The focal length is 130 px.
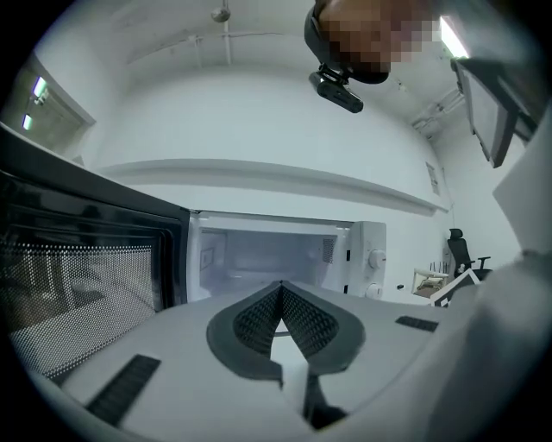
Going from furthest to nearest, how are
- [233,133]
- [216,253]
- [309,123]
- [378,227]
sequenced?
[309,123]
[233,133]
[216,253]
[378,227]

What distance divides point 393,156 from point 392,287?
1436 mm

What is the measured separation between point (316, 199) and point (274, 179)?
0.371 metres

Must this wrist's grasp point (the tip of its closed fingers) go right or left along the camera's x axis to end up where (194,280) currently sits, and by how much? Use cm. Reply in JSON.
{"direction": "left", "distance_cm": 15.9}

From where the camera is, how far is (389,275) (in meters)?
1.043

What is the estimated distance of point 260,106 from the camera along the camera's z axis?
907mm

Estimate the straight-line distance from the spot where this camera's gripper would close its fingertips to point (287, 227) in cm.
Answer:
13.6

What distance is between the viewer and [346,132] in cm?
100.2

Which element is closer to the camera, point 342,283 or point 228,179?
point 342,283

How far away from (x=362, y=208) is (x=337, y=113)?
0.984 metres

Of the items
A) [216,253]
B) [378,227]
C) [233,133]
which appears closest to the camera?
[378,227]

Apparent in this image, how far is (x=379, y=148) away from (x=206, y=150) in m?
1.599

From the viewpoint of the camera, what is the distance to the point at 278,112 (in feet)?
3.024

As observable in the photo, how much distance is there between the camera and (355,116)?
42.16 inches

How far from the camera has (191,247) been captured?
20.0 centimetres

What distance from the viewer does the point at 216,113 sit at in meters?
0.840

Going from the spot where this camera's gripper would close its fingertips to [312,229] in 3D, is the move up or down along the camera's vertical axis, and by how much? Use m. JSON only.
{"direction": "up", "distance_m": 0.035}

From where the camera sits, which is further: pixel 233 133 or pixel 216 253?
pixel 233 133

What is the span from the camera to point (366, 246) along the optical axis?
23.4 cm

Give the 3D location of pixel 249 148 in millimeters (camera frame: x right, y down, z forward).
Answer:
(-200, -507, 842)

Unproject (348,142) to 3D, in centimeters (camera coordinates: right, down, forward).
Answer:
(62.5, -68.8, 98.5)

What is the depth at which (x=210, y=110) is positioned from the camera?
0.837 metres

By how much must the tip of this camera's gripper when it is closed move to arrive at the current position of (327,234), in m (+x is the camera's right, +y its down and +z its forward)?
(0.092, -0.024, 0.144)

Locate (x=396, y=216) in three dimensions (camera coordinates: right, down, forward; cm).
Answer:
(129.4, -3.8, 113.8)

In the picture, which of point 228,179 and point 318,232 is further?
point 228,179

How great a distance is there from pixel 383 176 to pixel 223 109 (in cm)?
154.9

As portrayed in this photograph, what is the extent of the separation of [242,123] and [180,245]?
1063 millimetres
